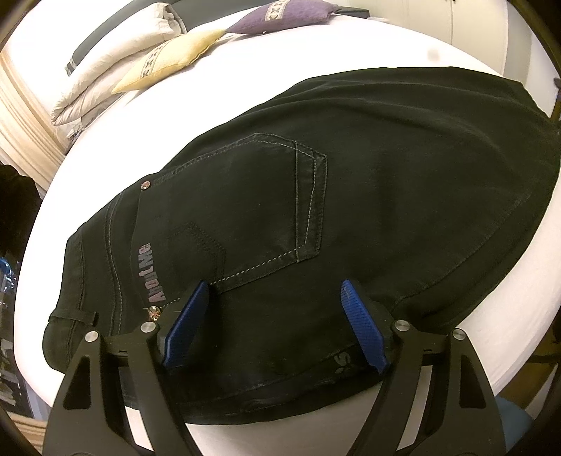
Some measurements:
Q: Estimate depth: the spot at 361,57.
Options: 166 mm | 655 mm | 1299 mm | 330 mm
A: 330 mm
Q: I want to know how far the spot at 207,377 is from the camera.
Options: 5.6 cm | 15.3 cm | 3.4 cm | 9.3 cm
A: 9.3 cm
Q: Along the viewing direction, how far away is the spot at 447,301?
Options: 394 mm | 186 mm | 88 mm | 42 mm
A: 88 mm
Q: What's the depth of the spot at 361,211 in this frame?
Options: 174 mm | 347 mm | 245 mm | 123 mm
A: 123 mm
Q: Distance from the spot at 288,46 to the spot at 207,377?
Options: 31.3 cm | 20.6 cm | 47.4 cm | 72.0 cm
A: 72.0 cm
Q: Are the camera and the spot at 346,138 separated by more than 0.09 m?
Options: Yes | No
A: Yes
